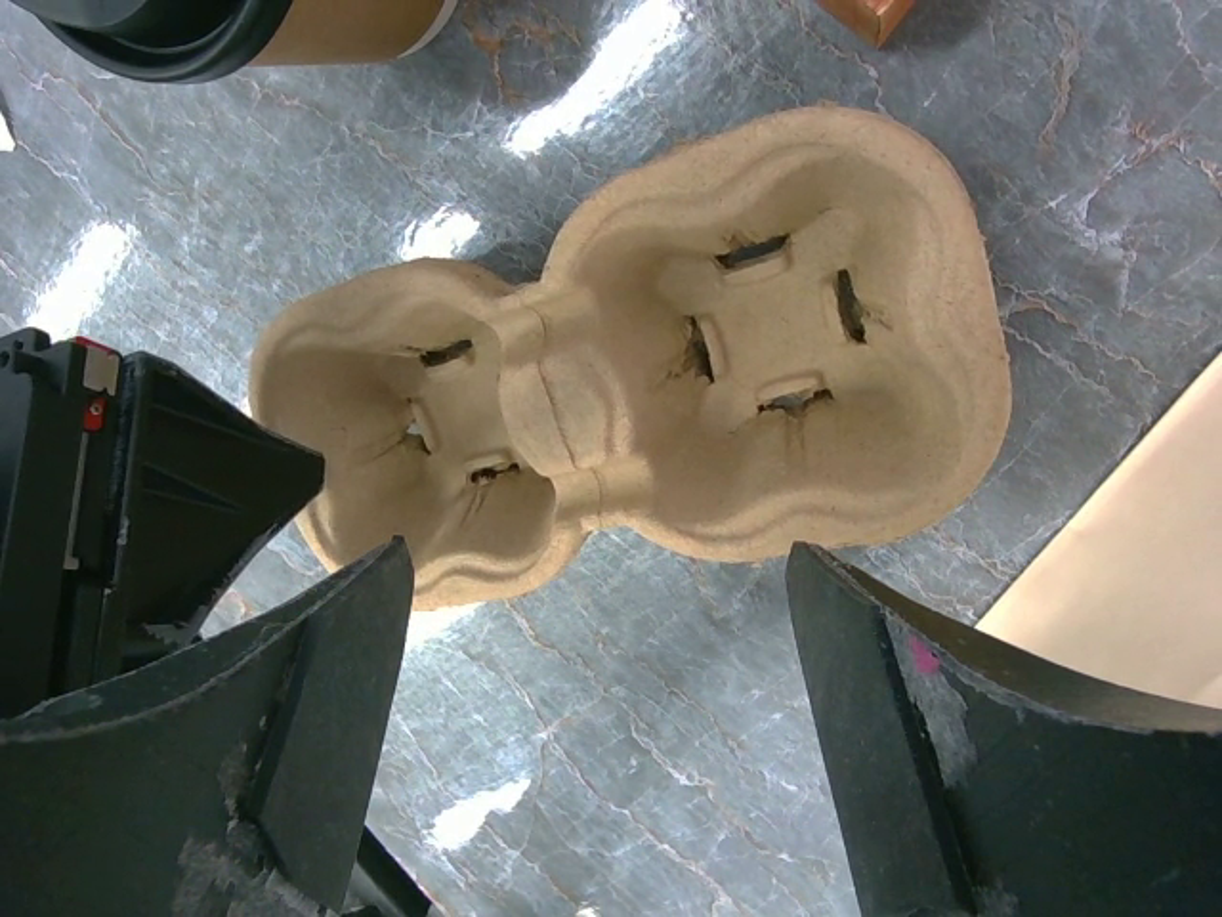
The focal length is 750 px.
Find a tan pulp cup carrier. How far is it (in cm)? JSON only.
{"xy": [749, 363], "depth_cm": 22.2}
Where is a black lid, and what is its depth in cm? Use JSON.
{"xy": [146, 39], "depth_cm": 15.5}
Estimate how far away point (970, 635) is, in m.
0.096
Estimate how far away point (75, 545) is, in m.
0.146
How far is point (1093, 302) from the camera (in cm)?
20.5
